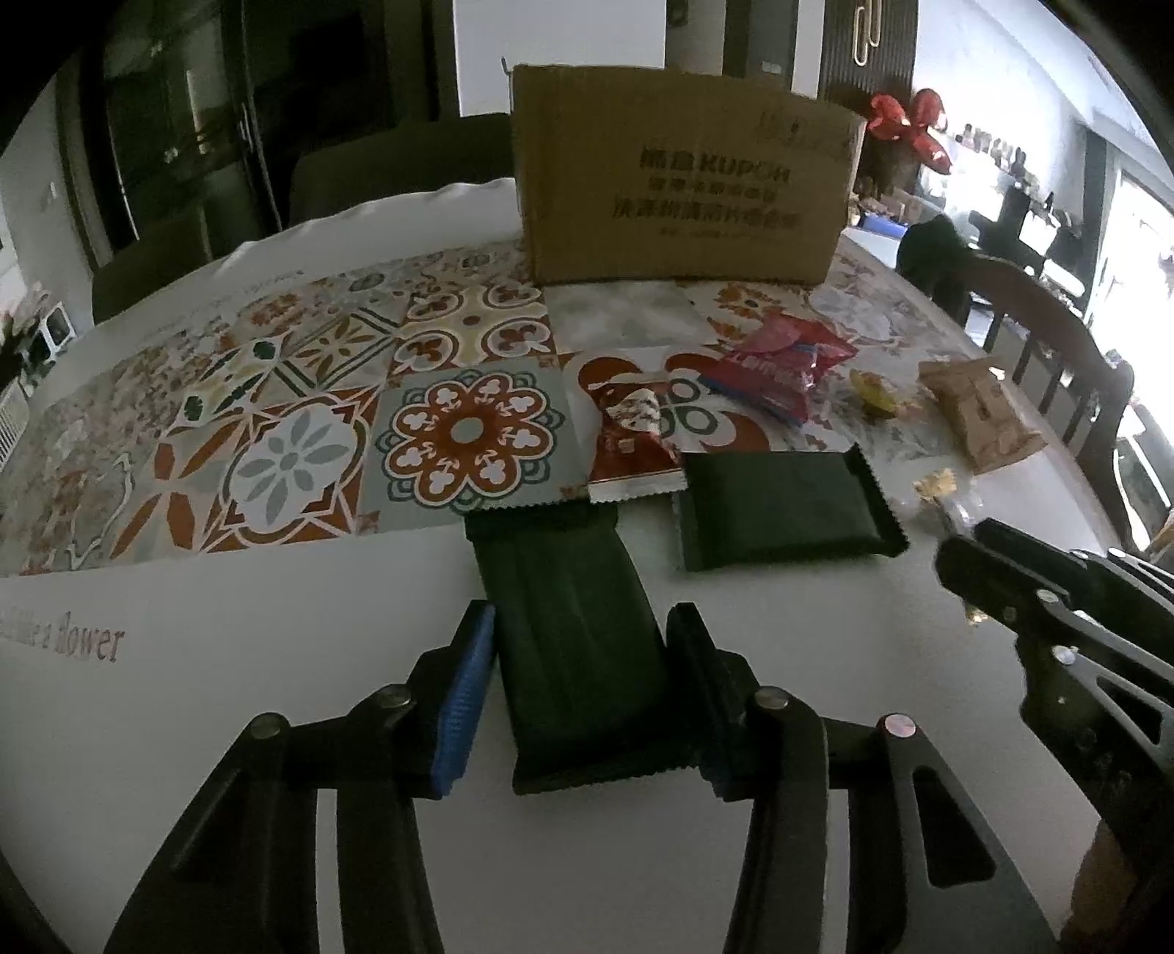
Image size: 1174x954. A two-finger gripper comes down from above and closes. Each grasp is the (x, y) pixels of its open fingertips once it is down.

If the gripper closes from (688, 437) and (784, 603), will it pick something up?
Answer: Yes

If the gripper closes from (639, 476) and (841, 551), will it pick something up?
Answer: No

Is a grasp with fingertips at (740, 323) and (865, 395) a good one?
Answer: No

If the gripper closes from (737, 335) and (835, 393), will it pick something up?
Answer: Yes

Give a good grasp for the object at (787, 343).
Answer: [[735, 332], [835, 399]]

